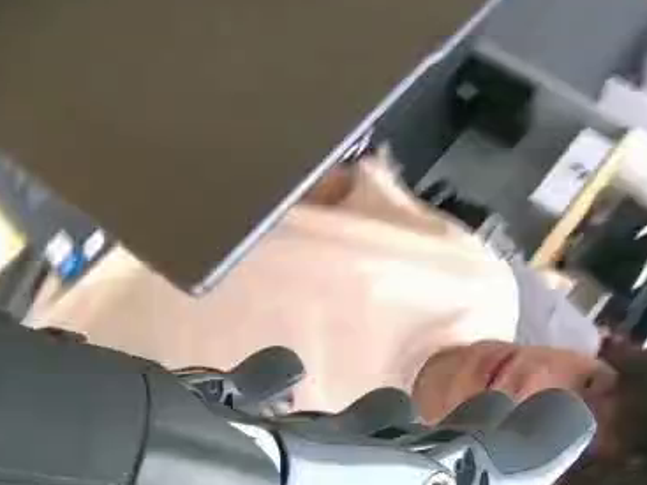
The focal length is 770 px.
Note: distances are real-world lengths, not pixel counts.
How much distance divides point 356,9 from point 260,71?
4.8 cm

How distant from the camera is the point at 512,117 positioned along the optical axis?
294.1 centimetres

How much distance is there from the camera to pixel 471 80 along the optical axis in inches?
117.40

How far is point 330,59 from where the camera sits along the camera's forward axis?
295mm

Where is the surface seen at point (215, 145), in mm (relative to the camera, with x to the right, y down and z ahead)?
(-39, -36, 284)

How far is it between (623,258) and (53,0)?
275.8 cm

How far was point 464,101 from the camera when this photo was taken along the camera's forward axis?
10.065ft

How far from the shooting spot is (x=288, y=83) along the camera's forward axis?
0.293 metres

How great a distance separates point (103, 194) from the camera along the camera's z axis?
28.6 cm

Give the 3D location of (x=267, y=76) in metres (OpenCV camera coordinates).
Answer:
(-0.021, -0.065, 0.300)

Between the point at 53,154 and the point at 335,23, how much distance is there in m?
0.124

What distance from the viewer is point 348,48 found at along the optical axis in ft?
0.968

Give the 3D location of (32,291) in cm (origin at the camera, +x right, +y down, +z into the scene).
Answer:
(-22.1, 3.7, 60.5)

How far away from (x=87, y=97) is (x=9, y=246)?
0.880 ft

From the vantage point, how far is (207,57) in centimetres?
31.8

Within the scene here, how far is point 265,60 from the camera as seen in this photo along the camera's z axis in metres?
0.306

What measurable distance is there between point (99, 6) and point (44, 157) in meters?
0.098
